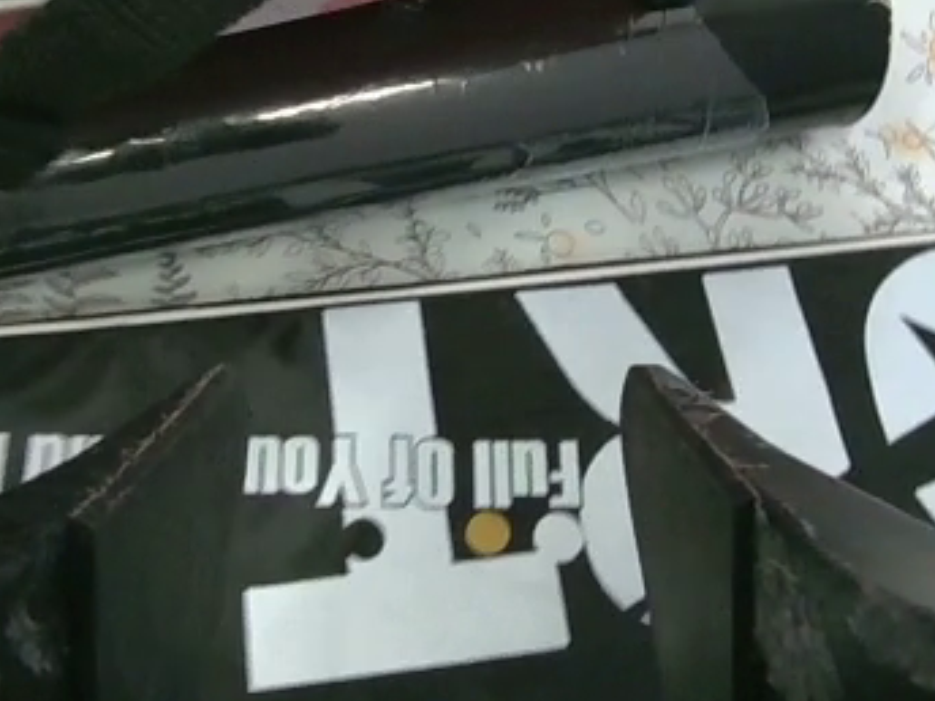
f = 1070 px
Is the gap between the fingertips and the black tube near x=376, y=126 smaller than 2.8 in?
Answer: no
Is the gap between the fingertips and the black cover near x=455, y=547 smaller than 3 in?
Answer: no
